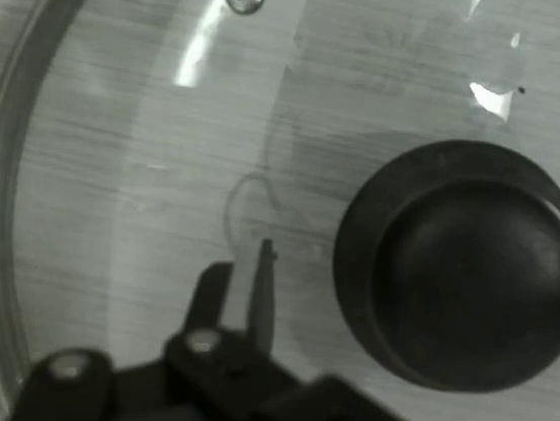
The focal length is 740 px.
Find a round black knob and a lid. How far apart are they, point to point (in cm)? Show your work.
Round black knob: at (460, 237), depth ≈ 16.5 cm
Lid: at (456, 50), depth ≈ 21.0 cm
Difference in the image plane ≈ 5.0 cm
Depth difference = 21.0 - 16.5 = 4.5 cm
Total distance = √(difference in the image plane² + depth difference²) = √(5.0² + 4.5²) = 6.7 cm
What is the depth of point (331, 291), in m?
0.215
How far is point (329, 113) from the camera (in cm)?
21.1
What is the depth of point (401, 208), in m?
0.170
